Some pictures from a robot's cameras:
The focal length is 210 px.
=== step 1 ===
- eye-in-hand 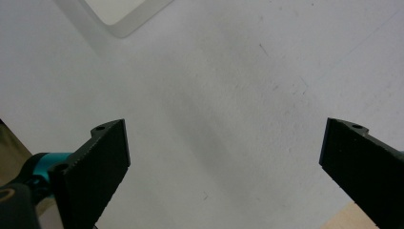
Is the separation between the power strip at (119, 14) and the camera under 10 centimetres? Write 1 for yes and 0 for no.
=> 0
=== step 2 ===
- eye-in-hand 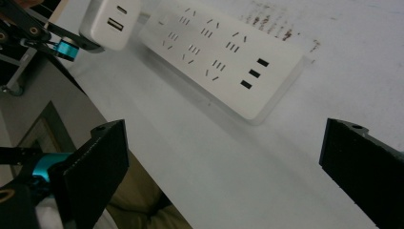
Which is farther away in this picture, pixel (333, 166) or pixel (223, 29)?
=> pixel (223, 29)
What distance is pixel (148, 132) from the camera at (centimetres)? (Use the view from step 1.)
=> 19.9
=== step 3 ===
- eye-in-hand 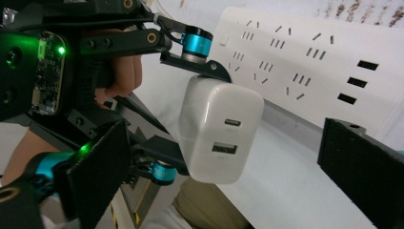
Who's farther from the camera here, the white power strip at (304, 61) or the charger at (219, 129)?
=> white power strip
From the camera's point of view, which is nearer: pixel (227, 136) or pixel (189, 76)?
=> pixel (227, 136)
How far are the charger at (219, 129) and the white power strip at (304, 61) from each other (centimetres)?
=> 15.4
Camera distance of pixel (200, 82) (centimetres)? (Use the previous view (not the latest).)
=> 23.6
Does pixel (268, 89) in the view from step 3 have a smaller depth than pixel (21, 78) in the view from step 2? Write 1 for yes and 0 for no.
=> 1
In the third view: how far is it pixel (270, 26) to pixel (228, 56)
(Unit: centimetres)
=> 5.9
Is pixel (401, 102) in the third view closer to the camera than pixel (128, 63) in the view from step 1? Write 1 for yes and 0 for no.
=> 1
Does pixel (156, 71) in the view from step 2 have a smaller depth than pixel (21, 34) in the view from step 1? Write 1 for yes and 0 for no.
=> 0
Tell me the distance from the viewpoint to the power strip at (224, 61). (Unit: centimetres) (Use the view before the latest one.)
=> 22.9
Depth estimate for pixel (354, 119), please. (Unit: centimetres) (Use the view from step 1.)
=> 21.0
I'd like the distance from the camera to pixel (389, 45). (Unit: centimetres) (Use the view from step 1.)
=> 21.2
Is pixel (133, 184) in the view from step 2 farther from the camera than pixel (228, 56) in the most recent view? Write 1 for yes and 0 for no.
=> 1
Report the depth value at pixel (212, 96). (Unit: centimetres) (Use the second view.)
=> 25.7
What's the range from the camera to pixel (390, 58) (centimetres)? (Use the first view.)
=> 21.2
